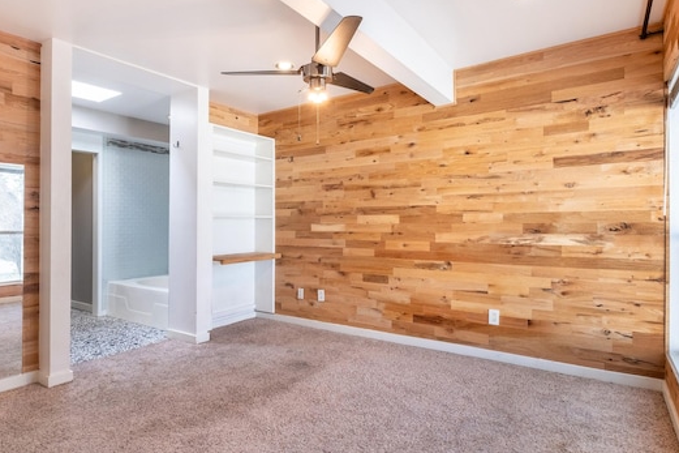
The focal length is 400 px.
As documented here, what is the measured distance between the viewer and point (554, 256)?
328 cm

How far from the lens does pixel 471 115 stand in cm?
367

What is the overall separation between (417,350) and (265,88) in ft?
9.70

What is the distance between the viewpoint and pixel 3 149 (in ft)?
9.12

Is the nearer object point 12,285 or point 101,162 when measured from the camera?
point 12,285

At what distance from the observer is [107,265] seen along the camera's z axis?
17.1 feet

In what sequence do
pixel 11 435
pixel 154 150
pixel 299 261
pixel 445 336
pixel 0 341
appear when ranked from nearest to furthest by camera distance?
pixel 11 435
pixel 0 341
pixel 445 336
pixel 299 261
pixel 154 150

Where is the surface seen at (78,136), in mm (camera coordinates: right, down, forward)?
(-3314, -1139, 5000)

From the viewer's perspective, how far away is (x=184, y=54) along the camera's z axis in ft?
10.6

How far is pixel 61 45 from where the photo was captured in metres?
2.94

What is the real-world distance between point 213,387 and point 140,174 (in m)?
3.98

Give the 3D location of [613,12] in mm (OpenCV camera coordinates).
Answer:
(1799, -1407, 2773)

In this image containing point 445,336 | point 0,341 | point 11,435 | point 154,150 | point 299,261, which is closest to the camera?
point 11,435

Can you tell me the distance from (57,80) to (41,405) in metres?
2.28

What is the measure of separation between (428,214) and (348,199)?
91cm

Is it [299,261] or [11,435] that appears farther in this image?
[299,261]

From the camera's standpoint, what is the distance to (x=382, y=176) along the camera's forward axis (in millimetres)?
4146

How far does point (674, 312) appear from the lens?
283 centimetres

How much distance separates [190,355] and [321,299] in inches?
60.4

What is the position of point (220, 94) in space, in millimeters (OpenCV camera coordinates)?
(-1269, -1398, 4268)

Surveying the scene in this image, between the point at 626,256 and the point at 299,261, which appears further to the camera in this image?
the point at 299,261

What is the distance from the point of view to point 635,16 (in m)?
2.83

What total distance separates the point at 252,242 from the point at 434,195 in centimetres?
240
